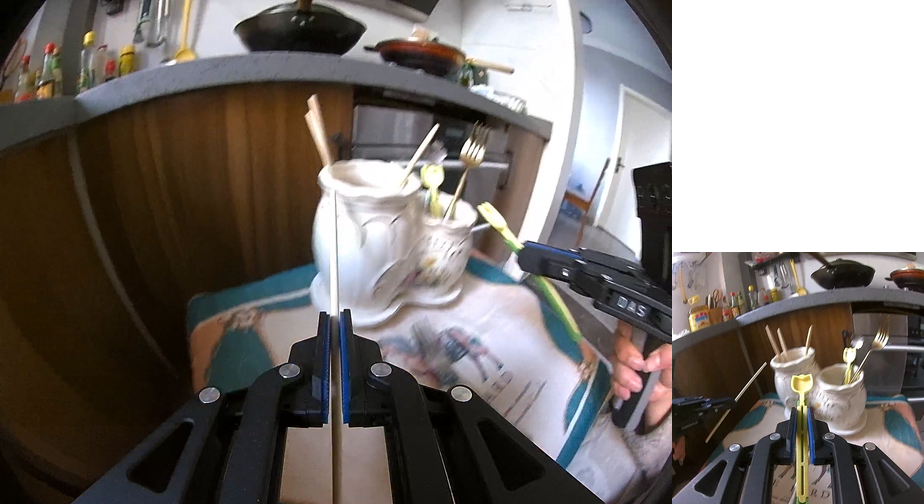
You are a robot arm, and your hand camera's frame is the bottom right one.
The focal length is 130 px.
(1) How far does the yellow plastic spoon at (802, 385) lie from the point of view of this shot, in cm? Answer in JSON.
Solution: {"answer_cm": 14.4}
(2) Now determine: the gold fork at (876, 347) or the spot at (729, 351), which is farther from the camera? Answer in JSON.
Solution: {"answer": "spot at (729, 351)"}
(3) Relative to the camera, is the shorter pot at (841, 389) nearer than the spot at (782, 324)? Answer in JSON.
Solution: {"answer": true}
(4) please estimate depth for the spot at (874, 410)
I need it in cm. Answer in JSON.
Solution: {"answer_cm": 25.4}
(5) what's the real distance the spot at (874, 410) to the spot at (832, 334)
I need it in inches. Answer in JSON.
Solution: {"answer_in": 11.0}
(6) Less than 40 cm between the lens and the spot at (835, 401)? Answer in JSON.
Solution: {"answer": true}
